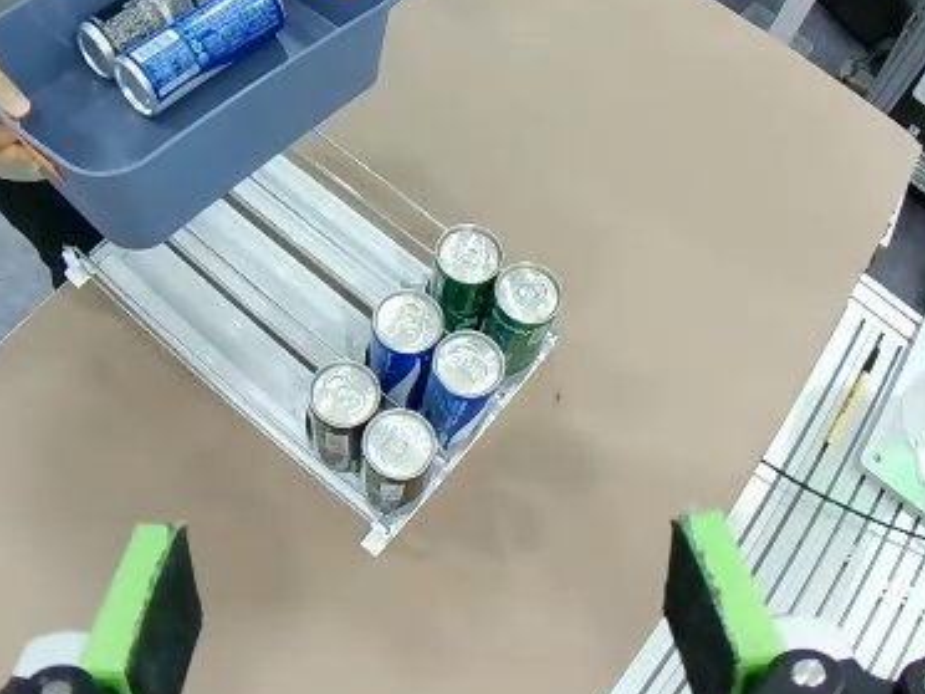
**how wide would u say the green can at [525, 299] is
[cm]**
4.7 cm

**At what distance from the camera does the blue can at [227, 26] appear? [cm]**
63.6 cm

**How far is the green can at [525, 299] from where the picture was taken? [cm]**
66.4 cm

